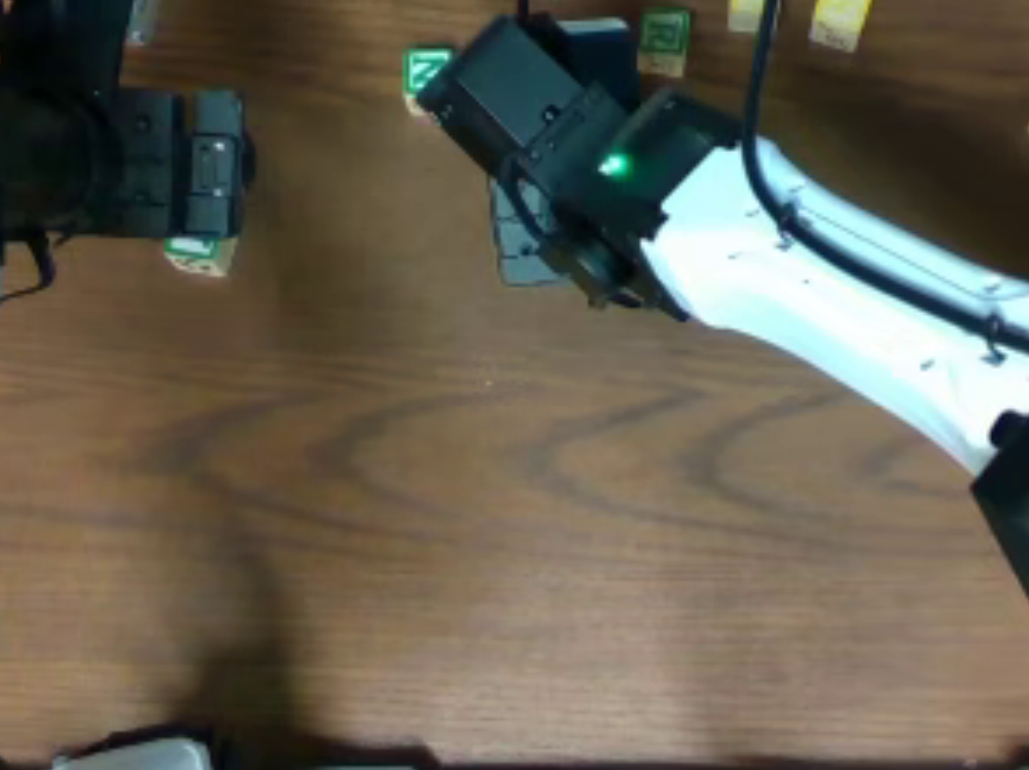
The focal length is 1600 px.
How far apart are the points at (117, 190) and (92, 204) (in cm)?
1.4
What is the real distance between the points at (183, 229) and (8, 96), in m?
0.153
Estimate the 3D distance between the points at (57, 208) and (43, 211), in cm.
1.0
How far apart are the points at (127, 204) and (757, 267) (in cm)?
29.2
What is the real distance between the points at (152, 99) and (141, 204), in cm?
4.6
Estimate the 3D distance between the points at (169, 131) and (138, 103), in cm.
1.9
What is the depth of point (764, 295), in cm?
56.7
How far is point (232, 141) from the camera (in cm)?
71.2
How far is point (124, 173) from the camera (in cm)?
69.2
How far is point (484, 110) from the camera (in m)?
0.678
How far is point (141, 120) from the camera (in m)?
0.690
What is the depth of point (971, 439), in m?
0.493
